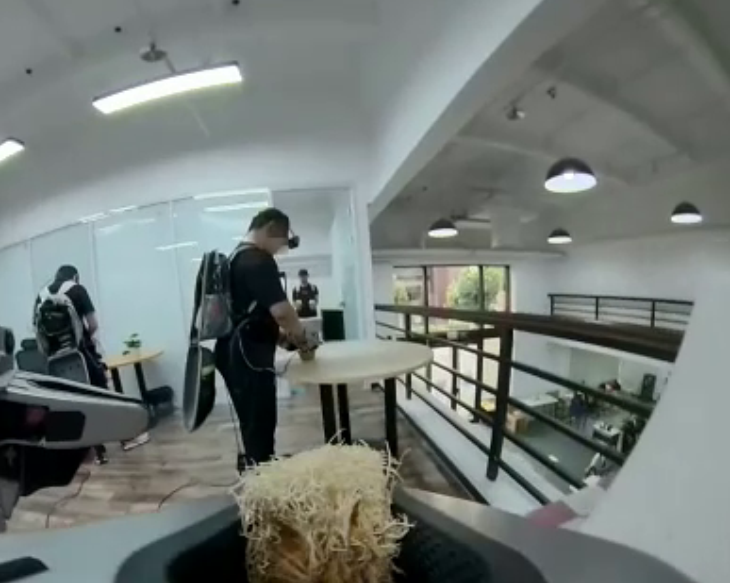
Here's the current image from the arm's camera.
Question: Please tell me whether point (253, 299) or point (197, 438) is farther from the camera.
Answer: Point (197, 438).

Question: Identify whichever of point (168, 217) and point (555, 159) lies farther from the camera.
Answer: Point (555, 159).

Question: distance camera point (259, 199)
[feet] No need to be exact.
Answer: About 10 feet.

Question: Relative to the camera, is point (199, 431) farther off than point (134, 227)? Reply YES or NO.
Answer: NO.

